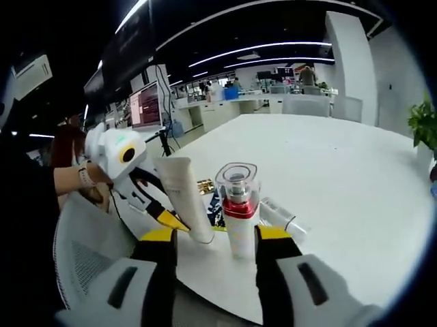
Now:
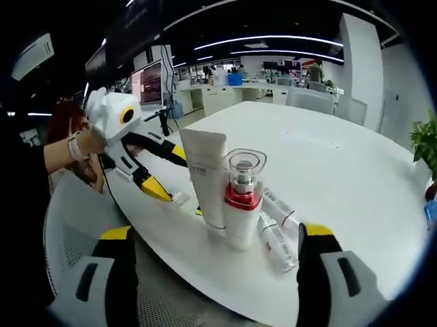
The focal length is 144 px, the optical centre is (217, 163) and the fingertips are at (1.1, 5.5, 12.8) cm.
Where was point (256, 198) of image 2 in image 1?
[252, 207]
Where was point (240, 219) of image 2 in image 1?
[239, 228]
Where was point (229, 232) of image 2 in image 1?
[232, 242]
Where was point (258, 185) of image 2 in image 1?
[252, 194]
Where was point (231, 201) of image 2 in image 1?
[229, 212]
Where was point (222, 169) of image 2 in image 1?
[218, 184]
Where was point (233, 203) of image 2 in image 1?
[232, 213]
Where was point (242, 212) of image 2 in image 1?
[240, 221]
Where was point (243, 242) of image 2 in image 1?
[244, 249]
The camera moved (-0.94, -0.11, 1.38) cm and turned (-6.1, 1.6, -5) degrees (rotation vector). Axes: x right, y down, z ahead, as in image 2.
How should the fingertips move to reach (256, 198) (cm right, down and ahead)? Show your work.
Same point in image 1: (252, 207)
Lens distortion: small
Without the rotation = (252, 207) rotated by (6.1, -1.6, 5) degrees = (244, 193)
Shift in x = 244 - 256 = -12 px
Pixels from centre = 244 - 217 = 27 px
Depth = (focal length * move right - pixels from centre * move ahead) / shift = (144 * (-0.94) - 27 * 1.38) / (-12) = (-135.36 - 37.26) / (-12) = -172.62 / (-12) = 14.4 cm
Right of the camera ≈ 4.1 cm
Down from the camera ≈ 3.7 cm
Offset = (right, down, depth) - fingertips = (4.1, 3.7, 14.4) - (1.1, 5.5, 12.8) = (3.0, -1.8, 1.6) cm
Between the fingers? no
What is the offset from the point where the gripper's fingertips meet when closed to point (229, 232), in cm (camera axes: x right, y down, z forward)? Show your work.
Same point in image 1: (232, 242)
Lens distortion: too large to triangulate
Depth ≈ 18.3 cm
Right of the camera ≈ 1.8 cm
Down from the camera ≈ 9.7 cm
Offset = (right, down, depth) - fingertips = (1.8, 9.7, 18.3) - (1.1, 5.5, 12.8) = (0.7, 4.2, 5.5) cm
Between the fingers? no
